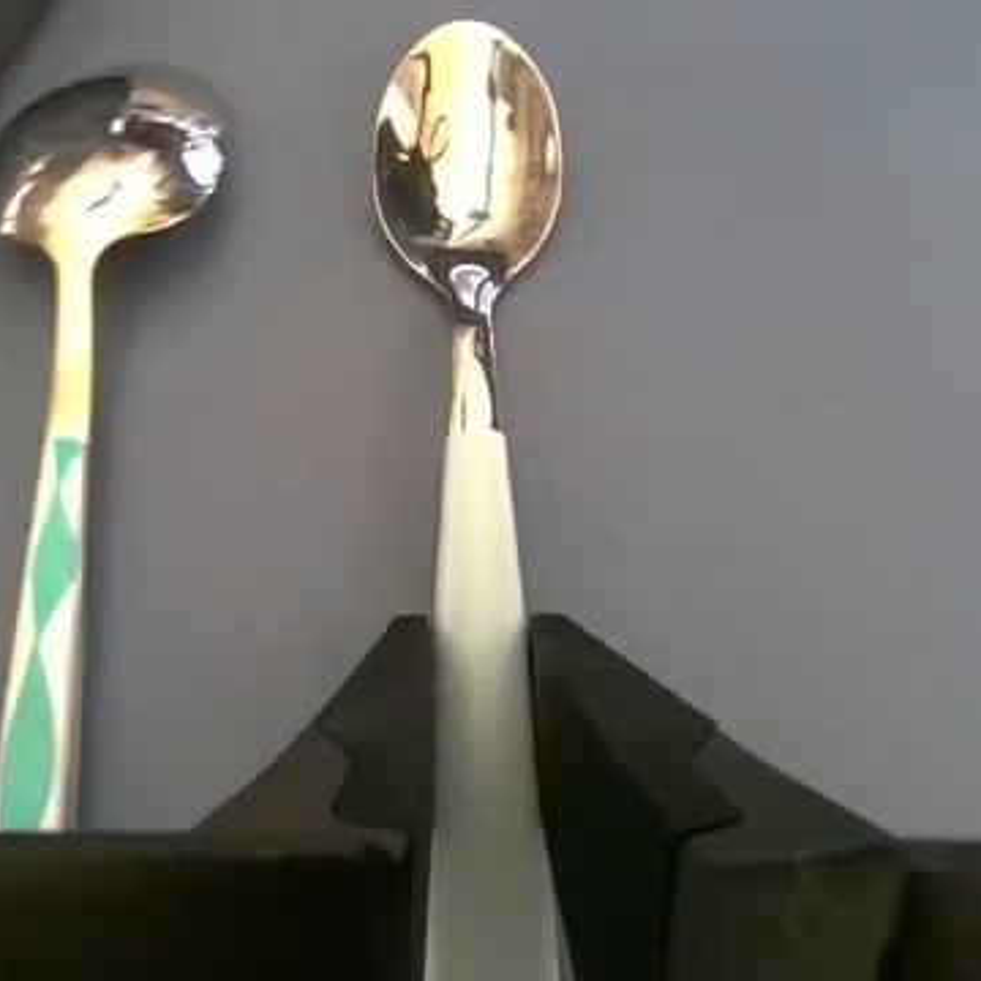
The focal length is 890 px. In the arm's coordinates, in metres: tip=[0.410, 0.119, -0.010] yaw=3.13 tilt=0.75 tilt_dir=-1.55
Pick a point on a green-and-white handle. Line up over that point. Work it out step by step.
Green-and-white handle: pixel (55, 584)
Going straight down, the gripper lands at: (475, 653)
Gap right in the image ≈ -0.045 m
Gap up in the image ≈ 0.003 m
Image right, in the arm's axes = (cos(yaw), sin(yaw)) = (cos(3.13), sin(3.13)) = (-1.000, 0.012)
Image up, in the arm's axes = (-sin(yaw), cos(yaw)) = (-0.012, -1.000)
Move = gap right × image right + gap up × image up = -0.045 × (-1.000, 0.012) + 0.003 × (-0.012, -1.000) = (0.045, -0.004) m
Target = tip + move = (0.410, 0.119) + (0.045, -0.004) = (0.455, 0.115) m
Length of the move = √(0.045² + (-0.004)²) = 0.045 m
Lined up before moving (within 0.02 m)? 0.045 ≥ 0.02, so no
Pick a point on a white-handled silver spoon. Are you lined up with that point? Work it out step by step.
White-handled silver spoon: pixel (470, 123)
Going straight down, the gripper lands at: (475, 653)
Gap right in the image ≈ 0.001 m
Gap up in the image ≈ 0.066 m
Image right, in the arm's axes = (cos(yaw), sin(yaw)) = (cos(3.13), sin(3.13)) = (-1.000, 0.012)
Image up, in the arm's axes = (-sin(yaw), cos(yaw)) = (-0.012, -1.000)
Move = gap right × image right + gap up × image up = 0.001 × (-1.000, 0.012) + 0.066 × (-0.012, -1.000) = (-0.002, -0.066) m
Target = tip + move = (0.410, 0.119) + (-0.002, -0.066) = (0.408, 0.053) m
Length of the move = √((-0.002)² + (-0.066)²) = 0.066 m
Lined up (within 0.02 m)? 0.066 ≥ 0.02, so no
